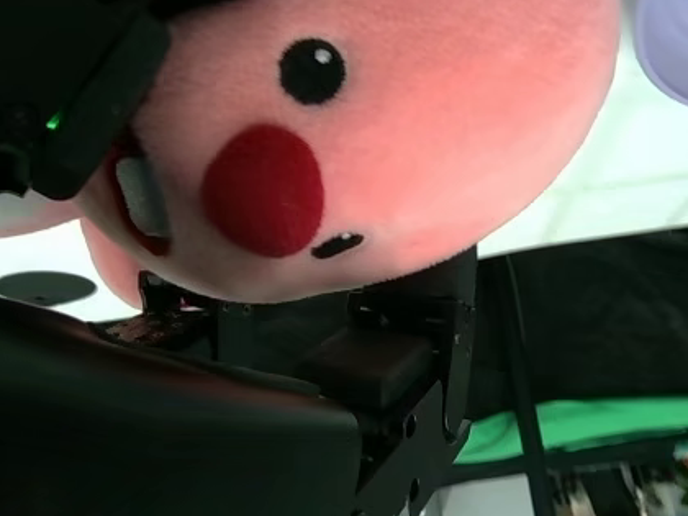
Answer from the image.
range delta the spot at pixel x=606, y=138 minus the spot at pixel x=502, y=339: -0.455 metres
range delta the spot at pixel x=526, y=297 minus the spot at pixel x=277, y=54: 0.686 metres
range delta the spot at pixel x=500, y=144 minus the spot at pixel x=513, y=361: -0.663 metres
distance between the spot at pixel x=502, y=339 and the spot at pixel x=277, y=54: 0.725 metres
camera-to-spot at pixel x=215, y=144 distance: 0.088 metres
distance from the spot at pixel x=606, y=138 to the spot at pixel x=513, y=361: 0.483 metres
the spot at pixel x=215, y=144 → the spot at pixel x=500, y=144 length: 0.042 metres
